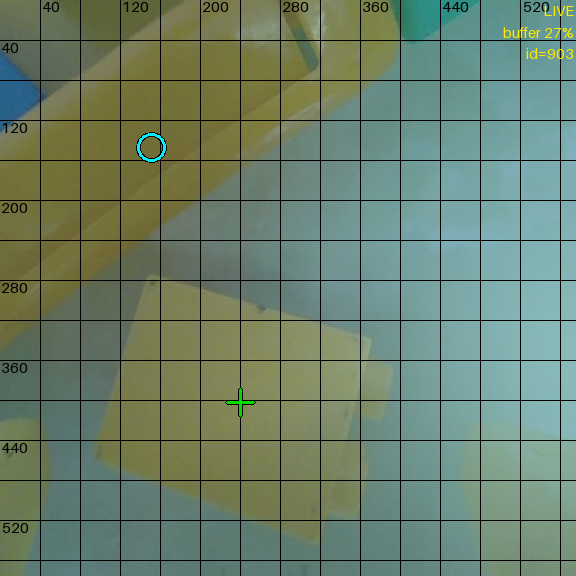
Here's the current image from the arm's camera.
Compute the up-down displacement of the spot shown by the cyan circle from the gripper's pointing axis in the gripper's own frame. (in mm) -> In the tool frame, the spot shown by the cyan circle's up/down displacement from the approach line is 43 mm up.
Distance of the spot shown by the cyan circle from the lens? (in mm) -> The estimated depth of the spot shown by the cyan circle from the camera is 89 mm.
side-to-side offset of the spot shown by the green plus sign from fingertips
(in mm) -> The left/right displacement of the spot shown by the green plus sign relative to the tool tip is 2 mm to the left.
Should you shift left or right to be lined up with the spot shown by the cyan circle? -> The spot shown by the cyan circle lies to the gripper's left.
